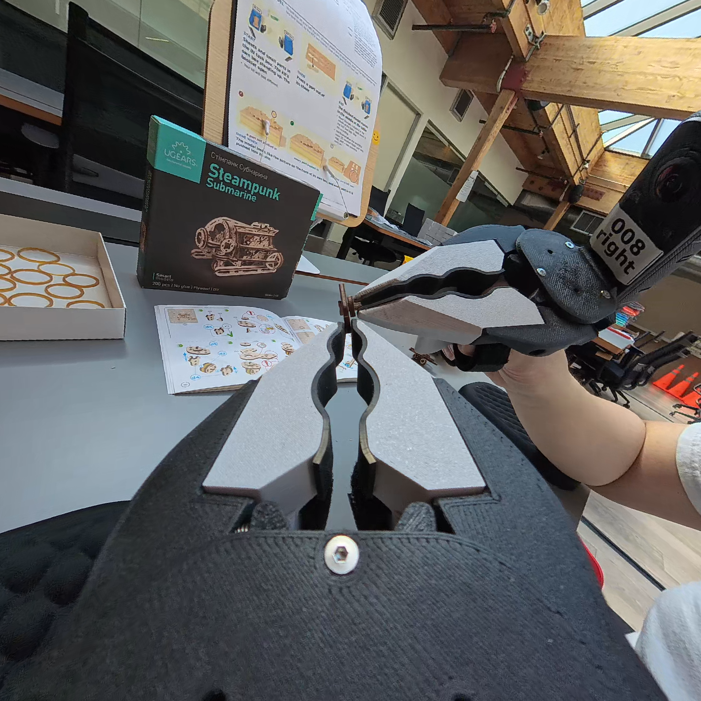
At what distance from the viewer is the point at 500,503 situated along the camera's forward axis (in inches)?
2.42

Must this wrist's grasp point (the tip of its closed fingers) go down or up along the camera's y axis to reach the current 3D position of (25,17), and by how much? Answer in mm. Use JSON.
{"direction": "up", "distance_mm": 1569}

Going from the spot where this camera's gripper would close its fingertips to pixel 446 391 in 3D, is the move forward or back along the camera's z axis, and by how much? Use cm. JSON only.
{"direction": "back", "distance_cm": 6.2}

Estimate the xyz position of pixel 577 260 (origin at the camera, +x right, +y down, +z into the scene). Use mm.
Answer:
(145, -58, 188)

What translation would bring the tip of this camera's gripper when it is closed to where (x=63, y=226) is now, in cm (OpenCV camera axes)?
(-31.1, -12.0, 16.7)

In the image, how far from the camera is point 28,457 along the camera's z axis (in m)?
0.17

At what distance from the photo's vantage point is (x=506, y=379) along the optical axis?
0.29 meters

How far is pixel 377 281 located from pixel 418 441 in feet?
0.35

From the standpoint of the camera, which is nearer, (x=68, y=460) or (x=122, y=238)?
(x=68, y=460)

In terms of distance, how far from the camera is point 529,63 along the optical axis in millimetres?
3843

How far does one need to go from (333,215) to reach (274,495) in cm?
59.8

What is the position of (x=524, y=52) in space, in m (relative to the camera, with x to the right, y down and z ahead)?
(2.215, -3.791, 3.745)

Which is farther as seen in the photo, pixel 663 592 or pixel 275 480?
pixel 663 592

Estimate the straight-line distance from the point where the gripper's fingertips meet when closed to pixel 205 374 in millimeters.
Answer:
178

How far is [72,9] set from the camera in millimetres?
782

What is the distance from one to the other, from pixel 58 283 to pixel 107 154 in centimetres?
114.0

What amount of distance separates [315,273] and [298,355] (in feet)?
1.90

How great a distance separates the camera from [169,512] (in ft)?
0.20

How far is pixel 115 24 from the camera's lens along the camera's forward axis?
263.4 centimetres

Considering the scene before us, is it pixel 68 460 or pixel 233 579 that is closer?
pixel 233 579

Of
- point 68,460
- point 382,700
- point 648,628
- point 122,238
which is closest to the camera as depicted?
point 382,700

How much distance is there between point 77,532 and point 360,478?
0.483 feet

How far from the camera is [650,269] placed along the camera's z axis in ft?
0.52

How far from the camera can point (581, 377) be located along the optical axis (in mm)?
3297

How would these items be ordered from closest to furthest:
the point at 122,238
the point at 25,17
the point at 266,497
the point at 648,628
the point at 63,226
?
the point at 266,497, the point at 648,628, the point at 63,226, the point at 122,238, the point at 25,17

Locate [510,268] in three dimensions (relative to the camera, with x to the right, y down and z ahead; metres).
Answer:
(0.102, -0.052, 0.187)

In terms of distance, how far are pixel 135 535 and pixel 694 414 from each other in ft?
22.67
